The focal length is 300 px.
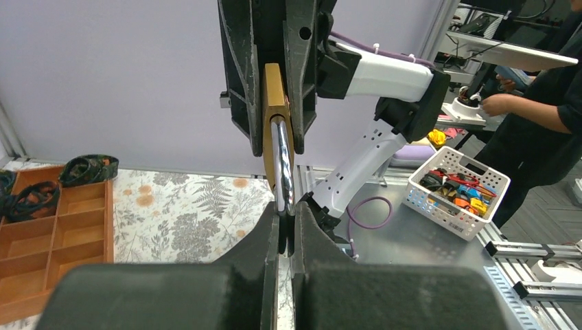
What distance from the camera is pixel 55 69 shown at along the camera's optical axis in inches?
26.81

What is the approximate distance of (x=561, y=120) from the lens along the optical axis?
964 mm

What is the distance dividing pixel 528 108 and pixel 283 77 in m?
1.16

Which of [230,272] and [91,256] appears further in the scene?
[91,256]

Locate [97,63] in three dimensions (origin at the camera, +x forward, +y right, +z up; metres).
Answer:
(0.681, -0.456, 0.244)

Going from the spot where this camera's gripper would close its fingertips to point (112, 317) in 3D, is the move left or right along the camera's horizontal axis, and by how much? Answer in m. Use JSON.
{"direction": "left", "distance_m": 0.017}

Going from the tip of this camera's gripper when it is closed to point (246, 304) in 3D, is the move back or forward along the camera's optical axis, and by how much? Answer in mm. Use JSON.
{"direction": "back", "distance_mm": 103}

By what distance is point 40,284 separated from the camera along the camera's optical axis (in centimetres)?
51.1

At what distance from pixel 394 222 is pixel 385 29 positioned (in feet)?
1.57

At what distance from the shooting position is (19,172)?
2.133 ft

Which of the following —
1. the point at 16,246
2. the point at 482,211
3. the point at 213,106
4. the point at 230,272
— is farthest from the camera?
the point at 482,211

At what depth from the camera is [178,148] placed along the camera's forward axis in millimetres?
835

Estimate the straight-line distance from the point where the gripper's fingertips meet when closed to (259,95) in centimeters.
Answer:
7.0

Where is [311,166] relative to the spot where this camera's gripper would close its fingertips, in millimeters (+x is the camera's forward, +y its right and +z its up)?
(766, 62, 24)

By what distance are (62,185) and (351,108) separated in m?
0.71

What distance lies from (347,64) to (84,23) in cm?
61.9

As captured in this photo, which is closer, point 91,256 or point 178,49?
point 91,256

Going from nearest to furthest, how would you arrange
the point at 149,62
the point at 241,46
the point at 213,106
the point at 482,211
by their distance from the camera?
1. the point at 241,46
2. the point at 149,62
3. the point at 213,106
4. the point at 482,211

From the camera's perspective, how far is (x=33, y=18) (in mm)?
616

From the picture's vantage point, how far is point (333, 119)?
2.699ft

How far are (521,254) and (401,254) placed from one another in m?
0.32

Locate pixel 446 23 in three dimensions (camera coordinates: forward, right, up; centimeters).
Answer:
(68.4, 36.1, 33.9)

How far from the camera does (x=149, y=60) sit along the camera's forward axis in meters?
0.69

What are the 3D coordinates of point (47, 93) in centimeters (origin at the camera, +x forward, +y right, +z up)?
(71.1, -59.8, 18.3)

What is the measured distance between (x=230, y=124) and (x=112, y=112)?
0.987ft

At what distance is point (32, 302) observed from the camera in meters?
0.46

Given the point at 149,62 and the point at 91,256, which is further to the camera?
the point at 149,62
